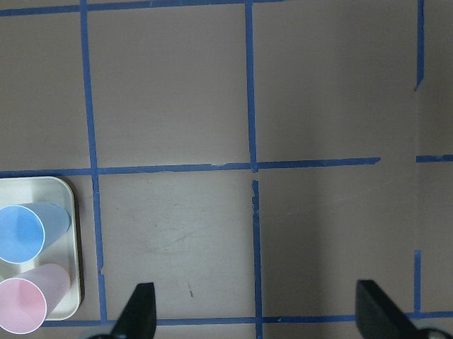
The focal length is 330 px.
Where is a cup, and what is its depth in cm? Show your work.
Location: (30, 294)
Edge pixels: (23, 272), (43, 322)
Span in the image = sqrt((43 - 23)**2 + (322 - 272)**2) = 54 px
Actual span ~ 7.2 cm
Depth = focal length * actual span / span in the image = 330 * 7.2 / 54 = 44.0 cm
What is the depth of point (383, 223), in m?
0.491
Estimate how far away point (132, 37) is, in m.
0.478
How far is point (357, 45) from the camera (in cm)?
47.1
